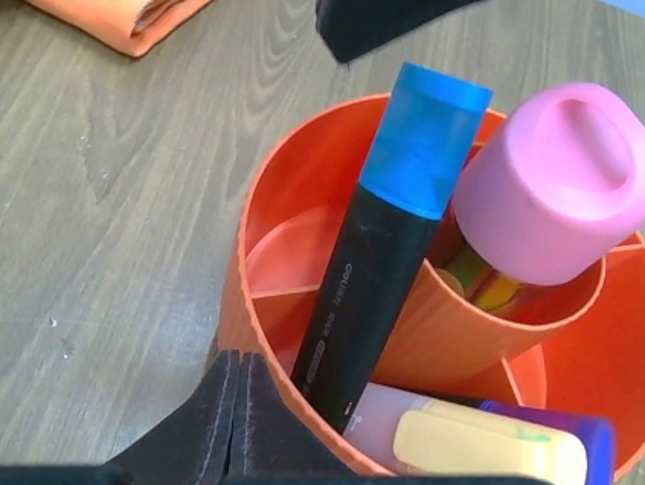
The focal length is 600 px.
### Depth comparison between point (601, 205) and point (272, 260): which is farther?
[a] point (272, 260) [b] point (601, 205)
a

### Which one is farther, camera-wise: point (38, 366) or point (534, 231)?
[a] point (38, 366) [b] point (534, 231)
a

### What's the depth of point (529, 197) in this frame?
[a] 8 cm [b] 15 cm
b

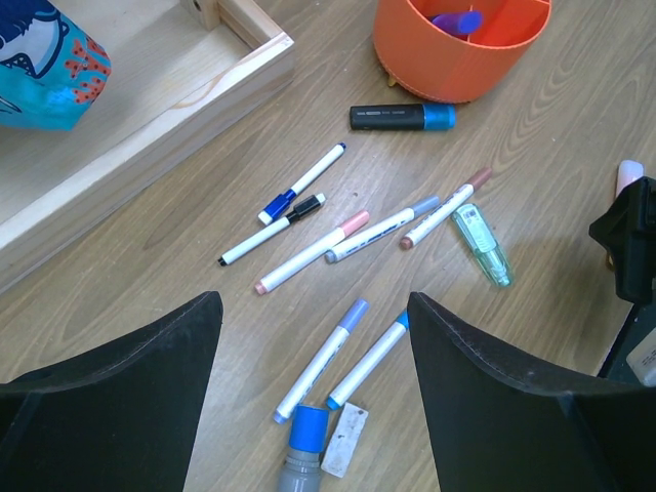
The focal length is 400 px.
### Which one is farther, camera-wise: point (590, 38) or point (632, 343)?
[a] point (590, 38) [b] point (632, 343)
a

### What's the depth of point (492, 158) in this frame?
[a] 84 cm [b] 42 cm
b

